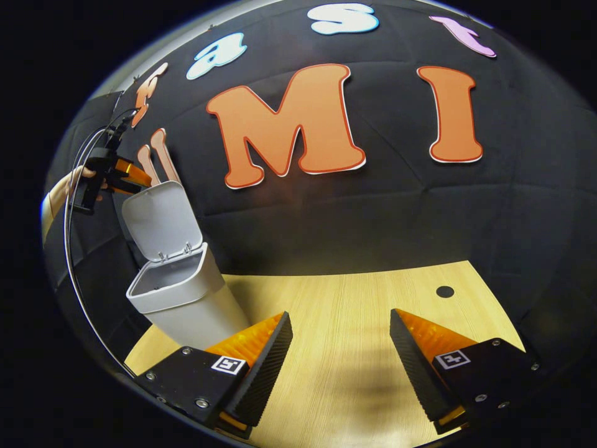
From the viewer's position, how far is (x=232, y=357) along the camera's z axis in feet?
0.261

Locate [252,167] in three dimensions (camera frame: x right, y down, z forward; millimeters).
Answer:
(-133, -178, 535)

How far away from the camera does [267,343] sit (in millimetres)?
98

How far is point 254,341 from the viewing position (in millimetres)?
100

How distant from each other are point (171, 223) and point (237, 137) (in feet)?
1.077

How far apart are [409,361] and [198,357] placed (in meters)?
0.111

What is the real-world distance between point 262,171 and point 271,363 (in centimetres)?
51.8

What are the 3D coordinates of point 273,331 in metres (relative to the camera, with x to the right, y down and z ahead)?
(-0.019, 0.079, 0.114)

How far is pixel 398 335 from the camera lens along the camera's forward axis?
106 mm

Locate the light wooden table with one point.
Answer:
(357, 298)

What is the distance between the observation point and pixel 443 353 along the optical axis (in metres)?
0.060

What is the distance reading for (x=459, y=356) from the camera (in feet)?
0.154

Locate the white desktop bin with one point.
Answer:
(183,304)

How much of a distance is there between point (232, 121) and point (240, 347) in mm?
574

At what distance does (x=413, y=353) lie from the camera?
7.1cm

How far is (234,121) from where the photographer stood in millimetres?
473
